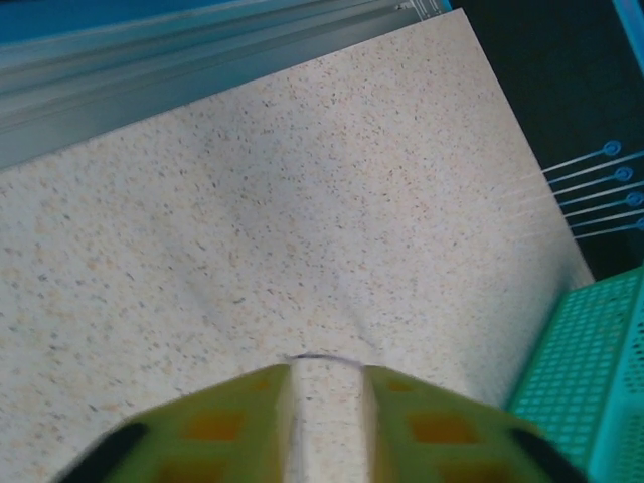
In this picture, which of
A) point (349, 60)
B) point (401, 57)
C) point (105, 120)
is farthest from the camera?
point (401, 57)

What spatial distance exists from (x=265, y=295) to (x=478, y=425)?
8.58 inches

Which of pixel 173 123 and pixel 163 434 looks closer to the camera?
pixel 163 434

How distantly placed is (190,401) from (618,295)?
486mm

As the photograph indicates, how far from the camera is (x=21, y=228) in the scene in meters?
0.20

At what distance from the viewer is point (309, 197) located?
31.0 cm

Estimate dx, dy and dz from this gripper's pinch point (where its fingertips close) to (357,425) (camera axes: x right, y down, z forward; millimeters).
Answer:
(26, 105, 201)

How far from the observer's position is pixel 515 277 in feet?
1.49

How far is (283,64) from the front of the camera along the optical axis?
327mm

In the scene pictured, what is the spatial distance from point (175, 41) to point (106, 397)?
23.9cm

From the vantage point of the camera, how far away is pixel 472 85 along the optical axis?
485 mm

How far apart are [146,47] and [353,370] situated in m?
0.28

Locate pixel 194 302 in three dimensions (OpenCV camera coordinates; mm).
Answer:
(-79, 38, 244)

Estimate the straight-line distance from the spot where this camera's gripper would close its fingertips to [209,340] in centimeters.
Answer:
17.0

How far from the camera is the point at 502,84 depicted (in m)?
0.52

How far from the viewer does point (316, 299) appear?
0.29 meters

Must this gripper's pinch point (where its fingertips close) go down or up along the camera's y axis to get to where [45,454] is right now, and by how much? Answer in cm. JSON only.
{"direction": "down", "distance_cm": 7.0}

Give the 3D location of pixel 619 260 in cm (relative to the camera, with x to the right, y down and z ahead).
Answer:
(41.5, 2.7, 54.0)

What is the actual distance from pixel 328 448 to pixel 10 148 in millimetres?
270

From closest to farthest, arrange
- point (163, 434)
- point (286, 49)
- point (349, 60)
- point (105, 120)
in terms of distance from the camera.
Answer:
point (163, 434) < point (105, 120) < point (286, 49) < point (349, 60)

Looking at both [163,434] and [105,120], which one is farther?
[105,120]

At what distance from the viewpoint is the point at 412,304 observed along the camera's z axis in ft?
1.15

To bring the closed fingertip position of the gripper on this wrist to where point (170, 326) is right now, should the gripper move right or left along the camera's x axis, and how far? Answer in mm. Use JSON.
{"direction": "left", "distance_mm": 92}

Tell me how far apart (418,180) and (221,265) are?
0.22 meters

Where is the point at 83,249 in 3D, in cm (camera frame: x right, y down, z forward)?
(-13.2, 0.4, 21.5)

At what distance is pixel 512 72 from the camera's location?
509 mm

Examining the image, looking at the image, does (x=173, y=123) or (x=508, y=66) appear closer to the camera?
(x=173, y=123)
